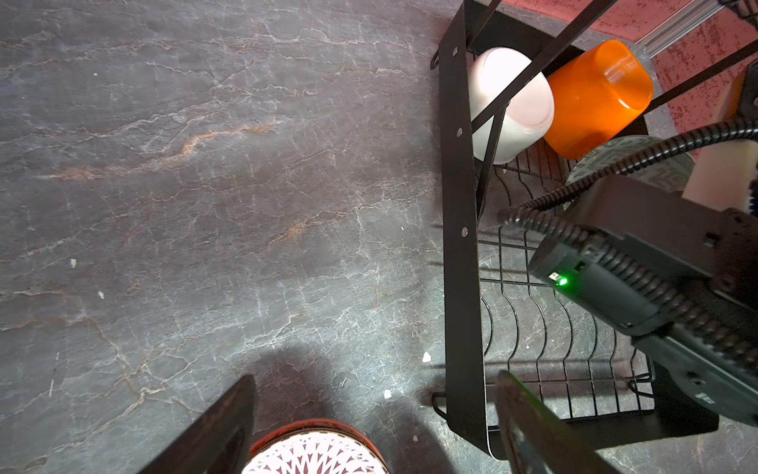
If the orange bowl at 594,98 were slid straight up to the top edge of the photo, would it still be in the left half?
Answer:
no
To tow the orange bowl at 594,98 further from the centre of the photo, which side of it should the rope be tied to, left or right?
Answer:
right
